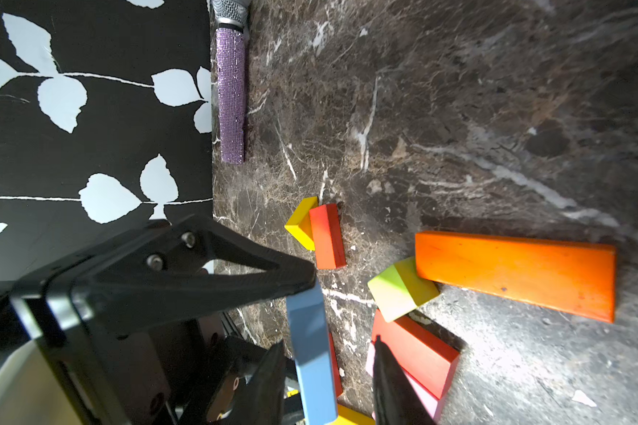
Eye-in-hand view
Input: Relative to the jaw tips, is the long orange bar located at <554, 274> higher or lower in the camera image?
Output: higher
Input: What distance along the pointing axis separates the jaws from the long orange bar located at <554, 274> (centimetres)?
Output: 2.8
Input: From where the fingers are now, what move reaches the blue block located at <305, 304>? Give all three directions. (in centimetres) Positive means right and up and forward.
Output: (-0.8, 1.5, 0.8)
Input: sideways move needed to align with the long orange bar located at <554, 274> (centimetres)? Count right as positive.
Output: 10.6
